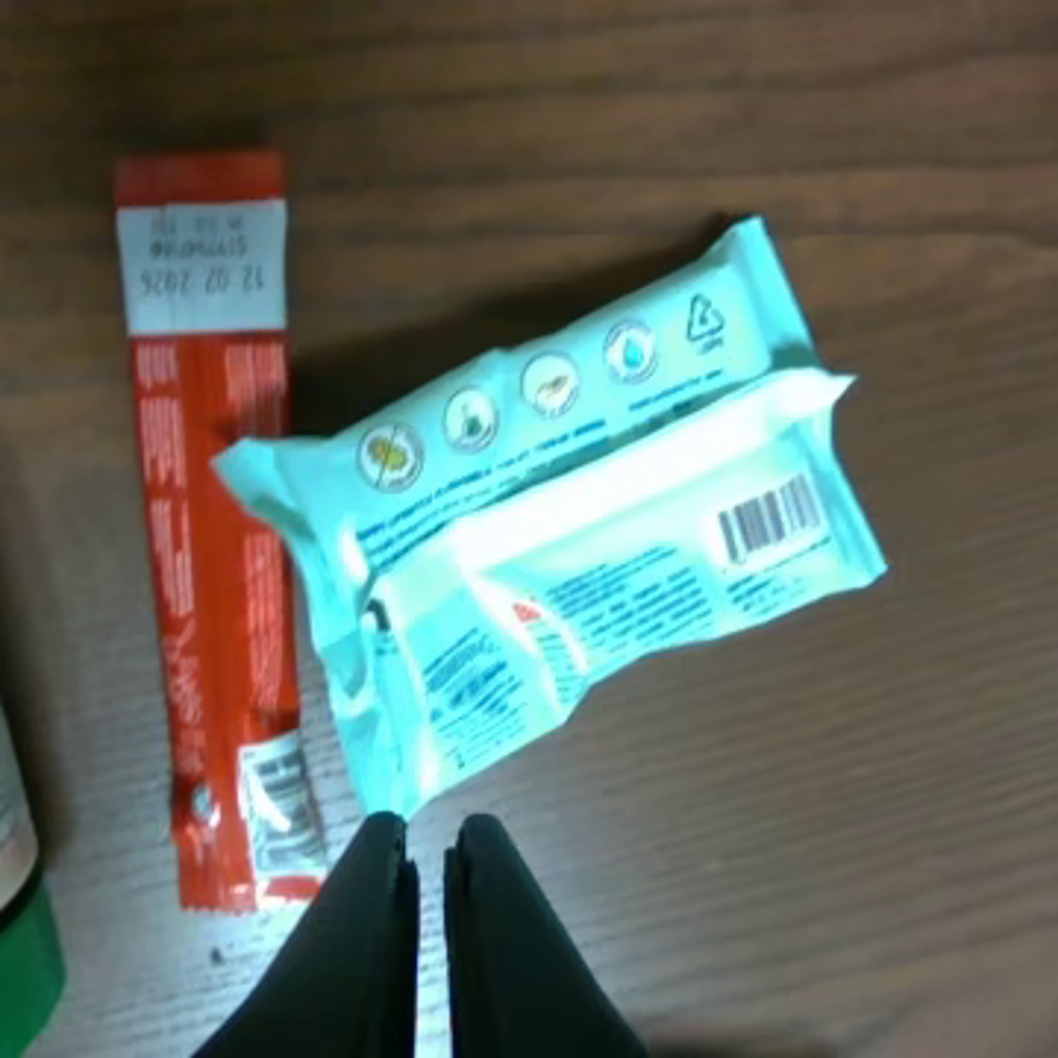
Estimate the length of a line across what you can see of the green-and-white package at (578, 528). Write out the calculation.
True size: about 6.9 cm
Edges: (501, 350), (635, 657)
Size in the image = sqrt((635 - 501)^2 + (657 - 350)^2) = 335 px
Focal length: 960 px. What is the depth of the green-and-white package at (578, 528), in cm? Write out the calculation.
Distance from the camera = focal length * true size / size in the image = 960 * 6.9 / 335 = 19.8 cm
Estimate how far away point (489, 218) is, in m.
0.202
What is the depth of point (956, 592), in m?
0.235
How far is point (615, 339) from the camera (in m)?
0.192
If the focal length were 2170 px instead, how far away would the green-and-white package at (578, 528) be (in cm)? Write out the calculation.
Distance from the camera = focal length * true size / size in the image = 2170 * 6.9 / 335 = 44.7 cm
